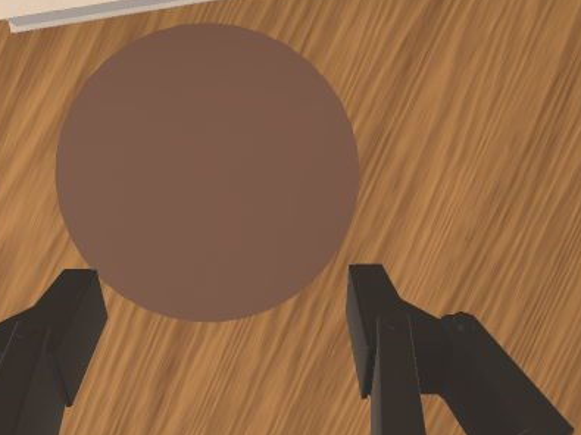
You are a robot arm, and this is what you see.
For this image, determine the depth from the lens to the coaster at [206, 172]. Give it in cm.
around 15.7 cm

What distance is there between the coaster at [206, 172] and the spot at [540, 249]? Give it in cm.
around 12.6 cm

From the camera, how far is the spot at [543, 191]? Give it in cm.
around 18.1 cm

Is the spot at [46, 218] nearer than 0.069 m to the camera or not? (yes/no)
no

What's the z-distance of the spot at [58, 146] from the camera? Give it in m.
around 0.149 m

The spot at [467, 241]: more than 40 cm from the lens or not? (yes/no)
no

